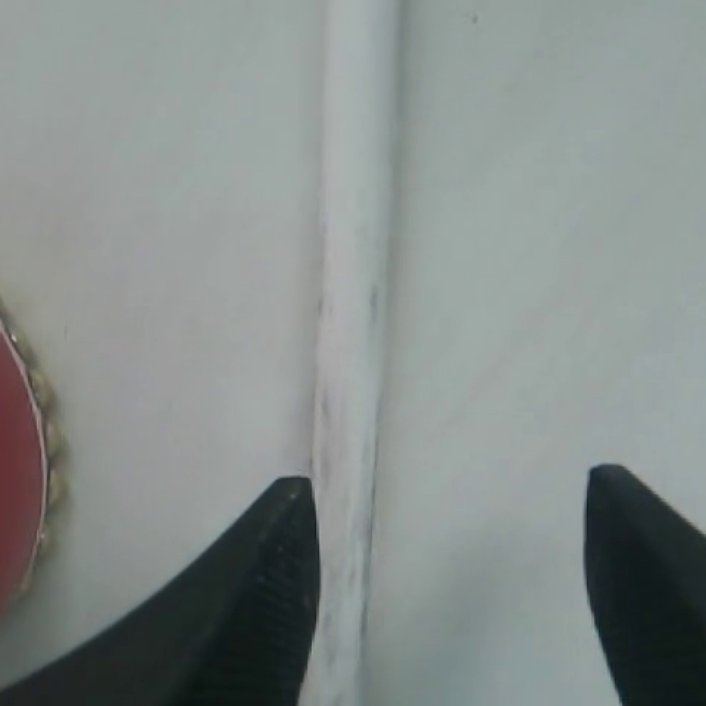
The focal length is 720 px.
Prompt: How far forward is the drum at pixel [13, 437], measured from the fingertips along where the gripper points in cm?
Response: 3.3 centimetres.

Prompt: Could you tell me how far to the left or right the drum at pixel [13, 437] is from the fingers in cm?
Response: Left 8.8 centimetres.

